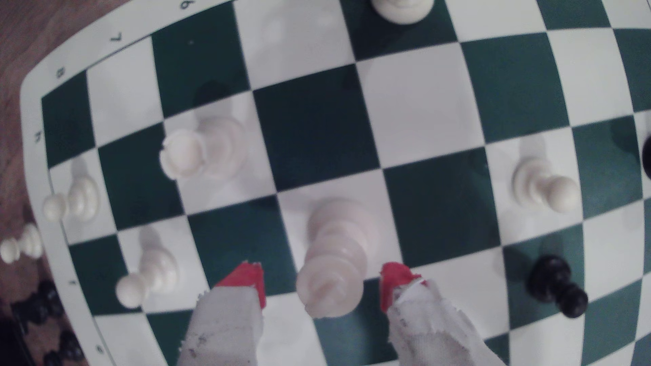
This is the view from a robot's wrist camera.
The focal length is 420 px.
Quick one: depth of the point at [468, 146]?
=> 14.0 cm
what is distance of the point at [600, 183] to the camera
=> 13.8 cm
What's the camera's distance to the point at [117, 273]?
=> 15.7 cm
